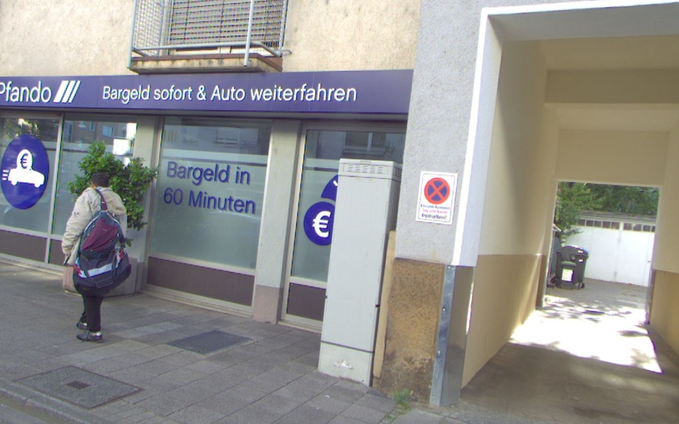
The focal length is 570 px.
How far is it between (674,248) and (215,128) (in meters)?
8.33

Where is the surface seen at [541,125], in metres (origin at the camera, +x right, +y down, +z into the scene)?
(3.20, -1.32, 9.46)

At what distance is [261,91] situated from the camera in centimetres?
653

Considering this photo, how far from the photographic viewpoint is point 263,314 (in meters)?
6.87

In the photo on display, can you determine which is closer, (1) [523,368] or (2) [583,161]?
(1) [523,368]

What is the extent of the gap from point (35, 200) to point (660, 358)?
32.0 ft

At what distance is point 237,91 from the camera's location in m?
6.65

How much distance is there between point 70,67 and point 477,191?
6732mm

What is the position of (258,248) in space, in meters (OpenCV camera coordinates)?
(-1.02, 0.45, 7.00)

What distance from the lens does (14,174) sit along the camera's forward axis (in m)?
8.98

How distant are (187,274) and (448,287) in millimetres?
4075

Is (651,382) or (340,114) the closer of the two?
(340,114)

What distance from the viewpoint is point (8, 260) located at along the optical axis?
8910 millimetres

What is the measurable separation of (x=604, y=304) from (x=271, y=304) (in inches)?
524

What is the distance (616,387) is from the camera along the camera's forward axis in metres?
6.28

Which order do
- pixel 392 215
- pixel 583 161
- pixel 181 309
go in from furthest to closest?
pixel 583 161 > pixel 181 309 > pixel 392 215

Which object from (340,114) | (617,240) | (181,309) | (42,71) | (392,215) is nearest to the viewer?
(392,215)

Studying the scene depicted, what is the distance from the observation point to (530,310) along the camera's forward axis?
11.4 m

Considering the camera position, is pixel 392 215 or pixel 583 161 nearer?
pixel 392 215

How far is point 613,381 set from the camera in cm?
657

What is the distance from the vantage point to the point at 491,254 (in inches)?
236

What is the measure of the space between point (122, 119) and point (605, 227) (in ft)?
85.0

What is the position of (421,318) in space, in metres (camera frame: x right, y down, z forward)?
(0.66, 0.84, 4.66)
